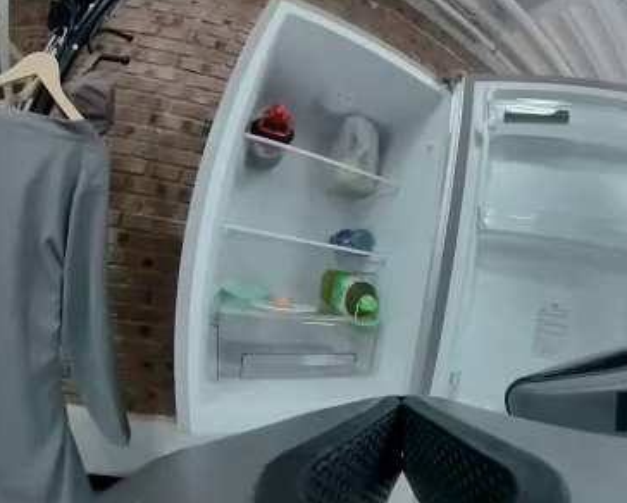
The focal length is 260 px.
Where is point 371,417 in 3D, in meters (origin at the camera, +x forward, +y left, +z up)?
(0.086, -0.018, -0.063)

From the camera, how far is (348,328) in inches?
24.11

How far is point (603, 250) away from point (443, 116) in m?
0.484

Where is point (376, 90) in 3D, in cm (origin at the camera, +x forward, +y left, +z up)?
(61.4, -13.9, 42.4)

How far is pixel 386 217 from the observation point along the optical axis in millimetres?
721

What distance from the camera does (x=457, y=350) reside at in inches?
16.90

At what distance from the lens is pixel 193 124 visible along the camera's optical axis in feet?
3.136

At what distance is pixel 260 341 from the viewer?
55.2 centimetres

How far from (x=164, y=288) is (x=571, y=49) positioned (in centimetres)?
305.3

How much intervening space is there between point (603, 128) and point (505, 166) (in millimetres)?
218

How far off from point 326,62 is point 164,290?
0.879 metres

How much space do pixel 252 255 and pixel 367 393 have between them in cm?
53.7

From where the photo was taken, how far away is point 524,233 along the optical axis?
372 millimetres

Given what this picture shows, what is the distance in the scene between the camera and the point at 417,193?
1.990ft

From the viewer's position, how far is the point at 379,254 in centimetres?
71.6

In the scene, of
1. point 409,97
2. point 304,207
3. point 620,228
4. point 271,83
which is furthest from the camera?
point 304,207

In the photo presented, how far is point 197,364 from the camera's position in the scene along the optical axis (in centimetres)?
41.4

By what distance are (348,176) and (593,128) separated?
24.80 inches

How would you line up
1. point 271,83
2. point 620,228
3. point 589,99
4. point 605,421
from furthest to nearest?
point 271,83, point 589,99, point 620,228, point 605,421

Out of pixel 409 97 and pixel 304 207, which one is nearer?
pixel 409 97

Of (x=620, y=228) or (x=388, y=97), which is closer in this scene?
(x=620, y=228)

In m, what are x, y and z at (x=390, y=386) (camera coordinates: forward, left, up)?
(0.576, -0.172, -0.337)

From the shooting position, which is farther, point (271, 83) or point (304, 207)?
point (304, 207)
